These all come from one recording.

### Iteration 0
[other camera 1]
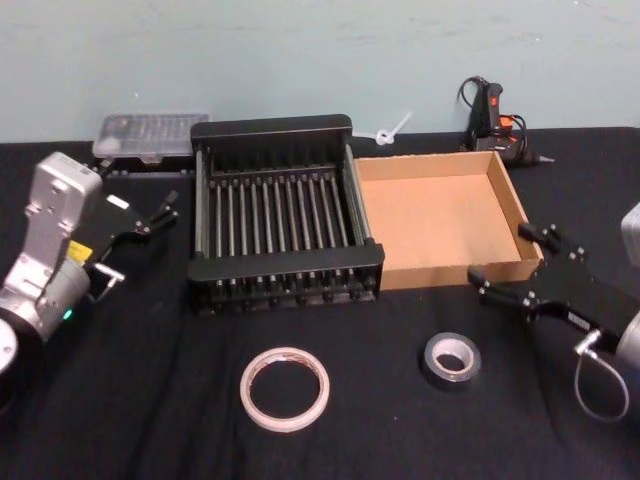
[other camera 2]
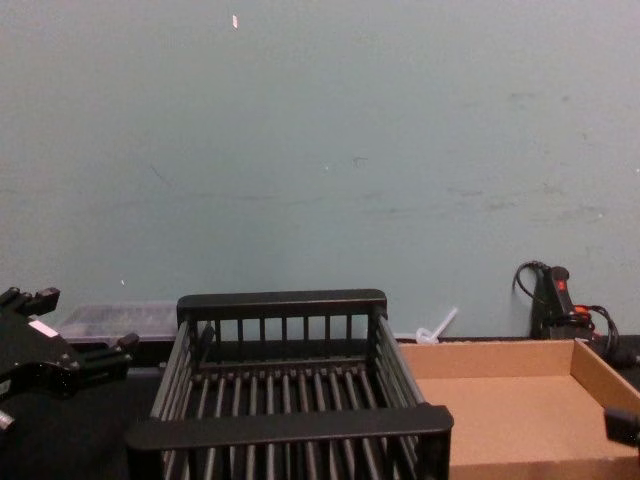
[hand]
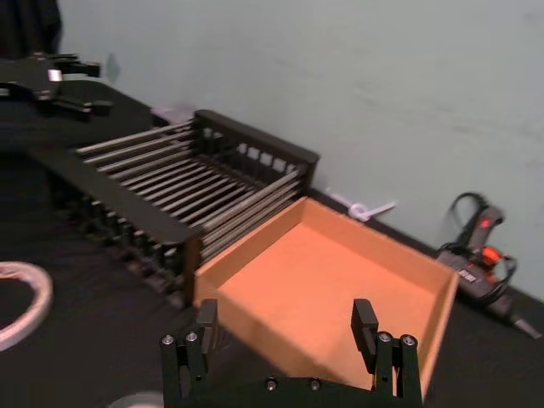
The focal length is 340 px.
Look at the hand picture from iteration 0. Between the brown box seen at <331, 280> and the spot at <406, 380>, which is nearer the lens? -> spot at <406, 380>

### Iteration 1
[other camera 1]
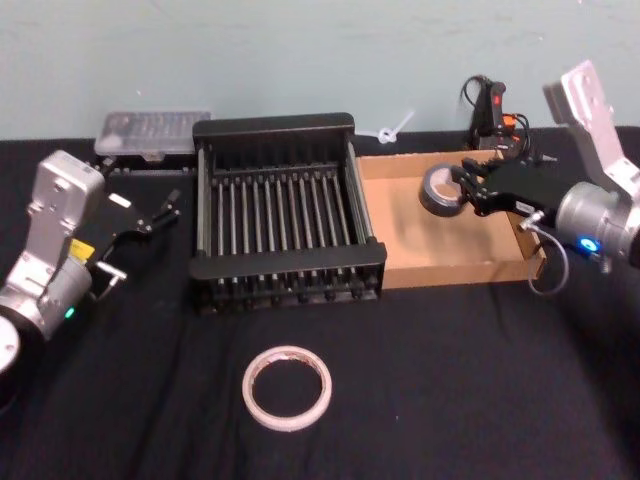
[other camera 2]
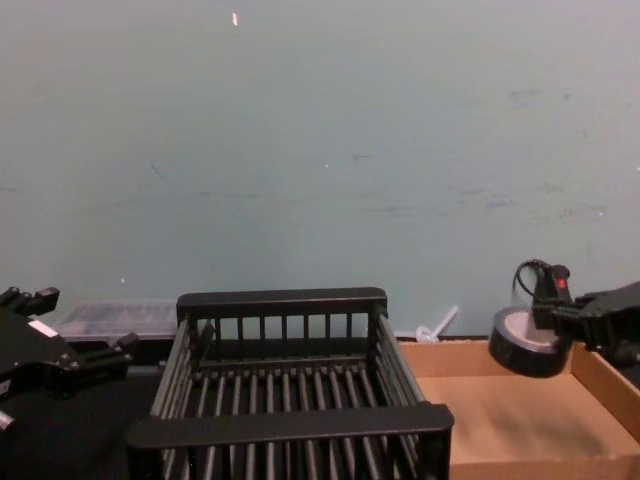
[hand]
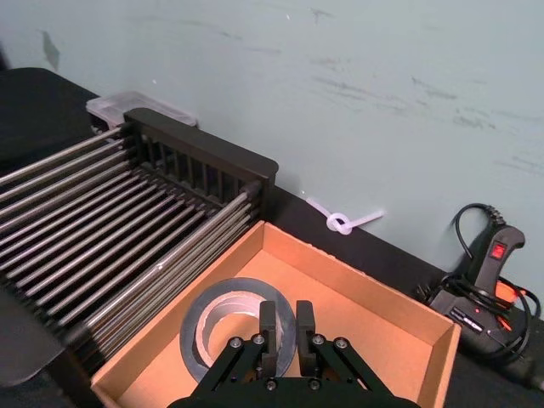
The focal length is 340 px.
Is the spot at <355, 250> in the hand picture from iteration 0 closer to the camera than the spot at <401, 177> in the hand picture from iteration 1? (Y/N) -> N.
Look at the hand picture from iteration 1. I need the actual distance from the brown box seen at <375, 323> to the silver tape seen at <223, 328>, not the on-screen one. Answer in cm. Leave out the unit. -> 14.1
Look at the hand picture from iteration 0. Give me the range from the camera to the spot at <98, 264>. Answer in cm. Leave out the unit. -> 33.8
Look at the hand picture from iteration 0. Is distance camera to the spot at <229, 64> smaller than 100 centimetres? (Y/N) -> Y.
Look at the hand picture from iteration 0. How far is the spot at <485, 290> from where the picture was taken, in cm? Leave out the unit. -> 35.7
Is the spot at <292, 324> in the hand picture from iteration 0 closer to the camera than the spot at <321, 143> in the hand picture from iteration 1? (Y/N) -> Y.
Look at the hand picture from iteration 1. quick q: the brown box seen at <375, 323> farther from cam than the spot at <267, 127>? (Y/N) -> N.
